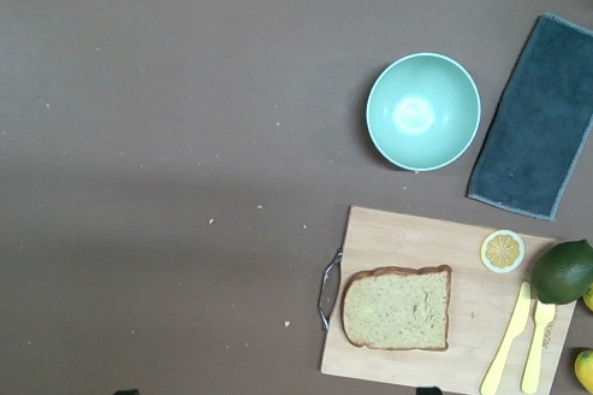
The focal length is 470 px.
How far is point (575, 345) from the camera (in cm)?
64.6
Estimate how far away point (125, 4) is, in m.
0.553
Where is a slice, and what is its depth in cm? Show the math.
Location: (395, 307)
Edge pixels: (343, 307), (448, 307)
Apparent size = 448 - 343 = 105 px
Physical size ≈ 14.0 cm
Distance from the camera = focal length * physical size / apparent size = 470 * 14.0 / 105 = 62.7 cm
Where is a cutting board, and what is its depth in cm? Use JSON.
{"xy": [381, 239], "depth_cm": 60.3}
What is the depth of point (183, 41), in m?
0.562
